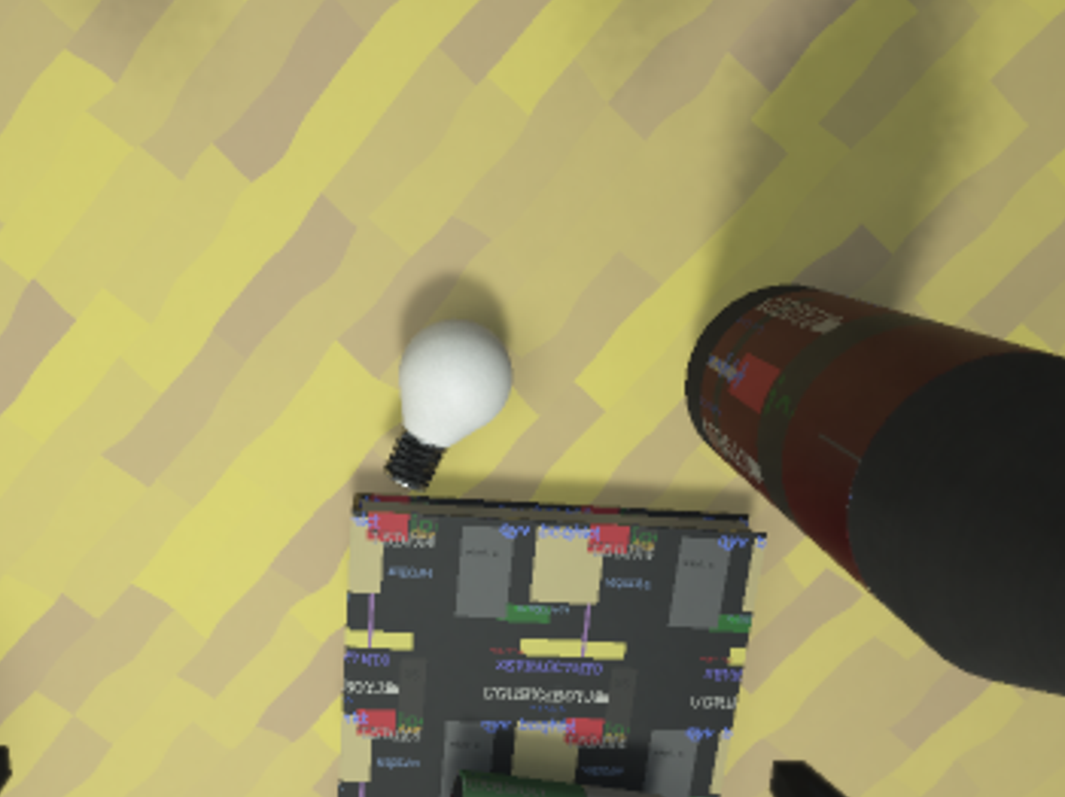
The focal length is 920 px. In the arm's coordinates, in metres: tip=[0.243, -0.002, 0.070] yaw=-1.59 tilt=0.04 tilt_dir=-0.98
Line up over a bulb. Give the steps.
Bulb: pixel (445, 393)
Going straight down, the gripper lands at: (402, 435)
Error right in the picture ≈ 0.011 m
Error up in the picture ≈ 0.014 m
Picture right, in the arm's axes = (cos(yaw), sin(yaw)) = (cos(-1.59), sin(-1.59)) = (-0.019, -1.000)
Picture up, in the arm's axes = (-sin(yaw), cos(yaw)) = (1.000, -0.019)
Move = error right × picture right + error up × picture up = 0.011 × (-0.019, -1.000) + 0.014 × (1.000, -0.019) = (0.014, -0.011) m
New position = tip + move = (0.243, -0.002) + (0.014, -0.011) = (0.257, -0.013) m
Distance to move = √(0.014² + (-0.011)²) = 0.018 m
Lined up to begin with (within 0.02 m)? 0.018 < 0.02, so yes
